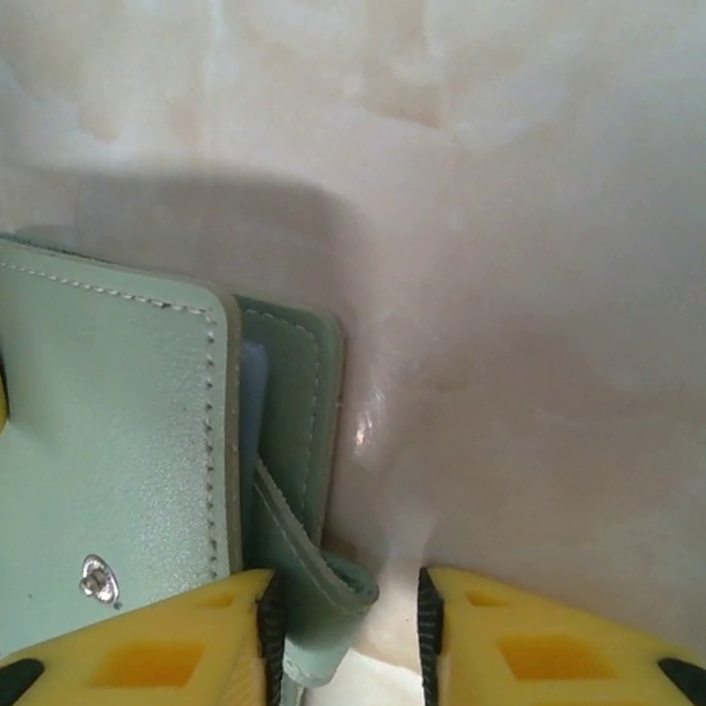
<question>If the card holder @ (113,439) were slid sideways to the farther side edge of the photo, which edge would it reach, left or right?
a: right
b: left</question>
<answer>a</answer>
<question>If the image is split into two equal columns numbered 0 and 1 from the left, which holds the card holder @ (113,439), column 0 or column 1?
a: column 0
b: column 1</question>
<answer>a</answer>
